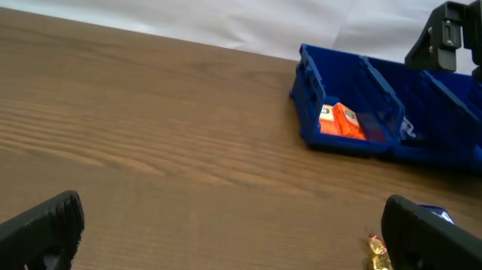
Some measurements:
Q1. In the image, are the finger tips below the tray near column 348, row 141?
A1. yes

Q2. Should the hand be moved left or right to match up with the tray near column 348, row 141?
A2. right

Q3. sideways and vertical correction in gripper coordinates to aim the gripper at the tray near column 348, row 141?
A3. right by 13.3 cm and down by 14.2 cm

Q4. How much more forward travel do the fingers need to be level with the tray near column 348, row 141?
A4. 25.4 cm

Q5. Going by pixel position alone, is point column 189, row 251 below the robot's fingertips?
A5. yes

